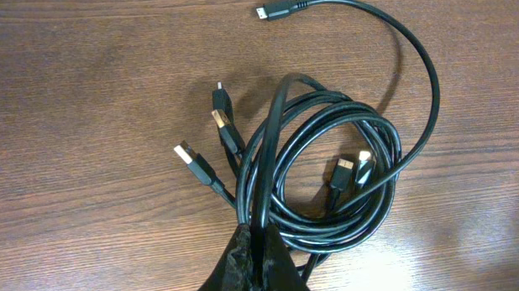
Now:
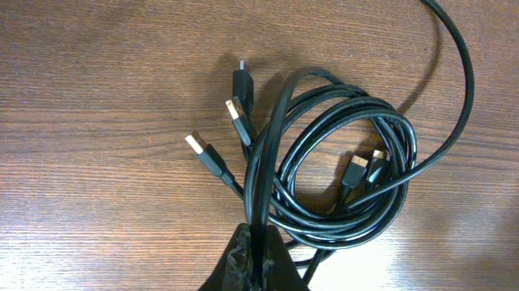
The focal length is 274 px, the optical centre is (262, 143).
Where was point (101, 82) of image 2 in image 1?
[102, 158]
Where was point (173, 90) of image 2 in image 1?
[167, 154]
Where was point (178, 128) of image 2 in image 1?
[176, 187]
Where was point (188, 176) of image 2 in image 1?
[191, 230]
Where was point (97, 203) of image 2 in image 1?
[111, 270]
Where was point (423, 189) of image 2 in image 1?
[423, 204]
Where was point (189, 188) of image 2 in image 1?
[194, 241]
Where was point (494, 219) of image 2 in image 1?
[503, 223]
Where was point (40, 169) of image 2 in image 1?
[57, 247]
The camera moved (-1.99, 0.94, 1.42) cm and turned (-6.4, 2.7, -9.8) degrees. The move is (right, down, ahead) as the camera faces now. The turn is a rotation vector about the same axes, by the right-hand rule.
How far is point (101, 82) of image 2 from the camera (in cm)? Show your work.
Match in image 1: (102, 158)
Lens distortion: small
Corrected for the turn = (102, 158) rotated by (6.4, -2.7, 9.8) degrees = (86, 98)
Shift in y = 98 - 82 = 16 px
Pixels from centre = 98 - 143 = -45 px
Depth = (focal length * move down - pixels from centre * move ahead) / shift = (274 * 0.94 - (-45) * 1.42) / 16 = (257.56 - (-63.9)) / 16 = 321.46 / 16 = 20.1 cm
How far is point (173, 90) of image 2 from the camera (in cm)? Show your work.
Match in image 1: (167, 154)
Lens distortion: small
Corrected for the turn = (167, 154) rotated by (6.4, -2.7, 9.8) degrees = (154, 106)
Shift in x = 154 - 173 = -19 px
Pixels from centre = 154 - 262 = -108 px
Depth = (focal length * move right - pixels from centre * move ahead) / shift = (274 * (-1.99) - (-108) * 1.42) / (-19) = (-545.26 - (-153.36)) / (-19) = -391.9 / (-19) = 20.6 cm
